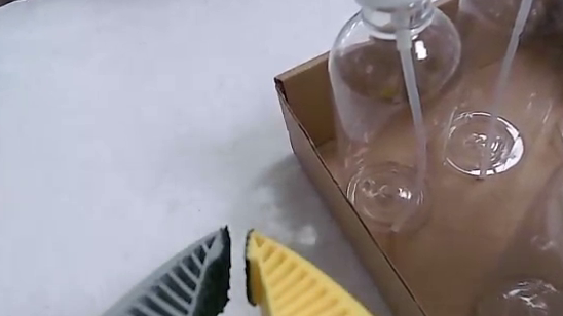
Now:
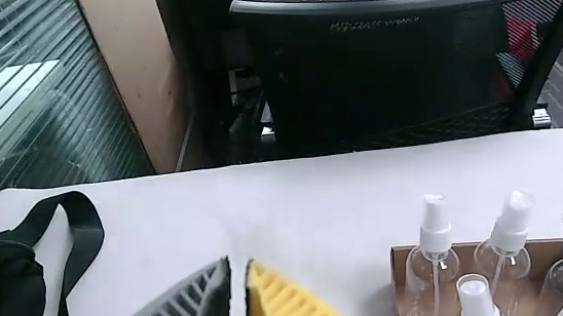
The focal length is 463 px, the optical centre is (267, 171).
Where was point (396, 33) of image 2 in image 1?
out of view
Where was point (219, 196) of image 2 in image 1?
out of view
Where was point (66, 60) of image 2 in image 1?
out of view
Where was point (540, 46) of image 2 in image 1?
out of view
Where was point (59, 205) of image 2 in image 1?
out of view
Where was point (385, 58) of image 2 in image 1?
out of view
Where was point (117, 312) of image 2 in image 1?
out of view
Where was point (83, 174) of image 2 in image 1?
out of view
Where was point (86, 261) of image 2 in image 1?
out of view
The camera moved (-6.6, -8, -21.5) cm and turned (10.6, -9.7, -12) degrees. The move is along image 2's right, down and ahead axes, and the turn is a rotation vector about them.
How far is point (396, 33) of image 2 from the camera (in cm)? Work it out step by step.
Match in image 1: out of view, so can't triangulate
Estimated depth ≈ 61.3 cm
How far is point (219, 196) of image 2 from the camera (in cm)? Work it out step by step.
Match in image 1: out of view, so can't triangulate
Estimated depth ≈ 60.3 cm
